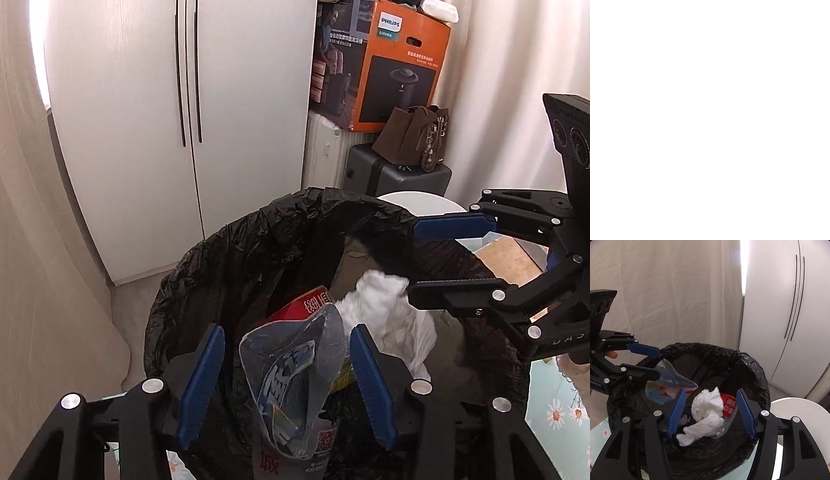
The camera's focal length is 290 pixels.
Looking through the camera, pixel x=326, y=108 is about forty-three inches away.
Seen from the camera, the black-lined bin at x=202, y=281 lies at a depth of seven inches.
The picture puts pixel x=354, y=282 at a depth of eleven inches.
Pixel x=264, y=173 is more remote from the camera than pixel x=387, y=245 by forty inches.
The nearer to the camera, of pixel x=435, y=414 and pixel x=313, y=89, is pixel x=435, y=414.
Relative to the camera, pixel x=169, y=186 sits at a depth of forty-two inches.
